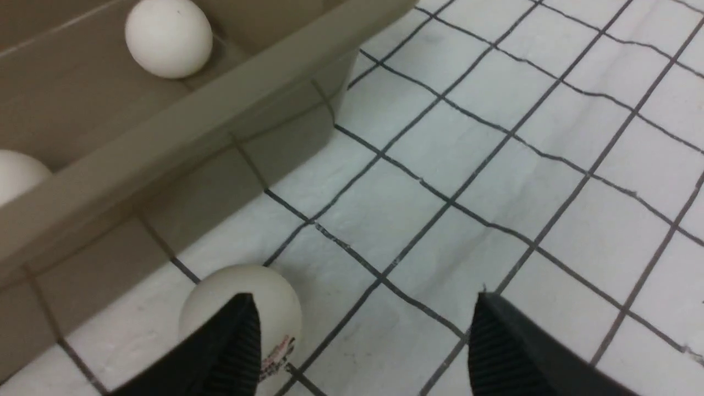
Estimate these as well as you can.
The depth of point [334, 331] is 18.4 cm.
The depth of point [305, 161] is 22.5 cm.
The depth of point [465, 123] is 24.4 cm.
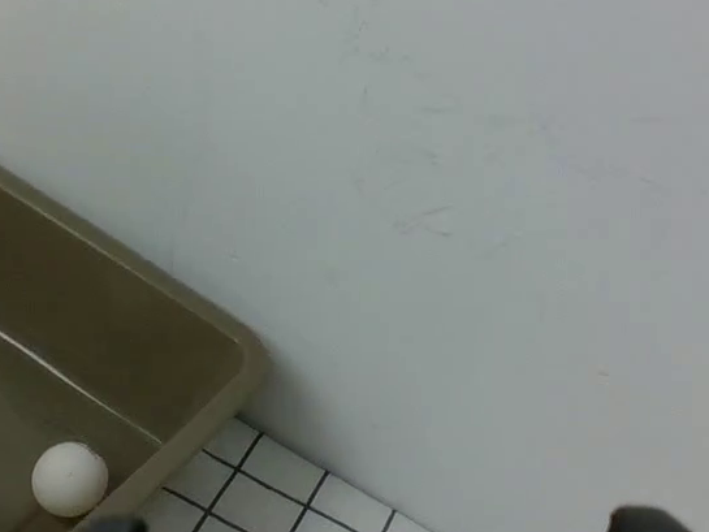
The depth of point [570, 107] is 54.5 cm.
The depth of point [289, 46] is 59.2 cm.
The depth of point [113, 200] is 69.4 cm.
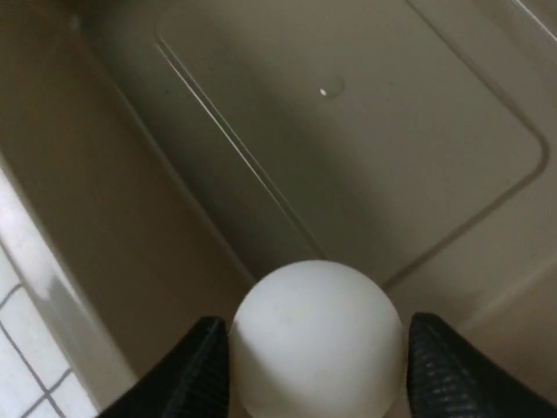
The depth of point [439, 101] is 22.7 cm.
The depth of point [21, 96] is 18.4 cm.
The depth of point [17, 359] is 25.9 cm.
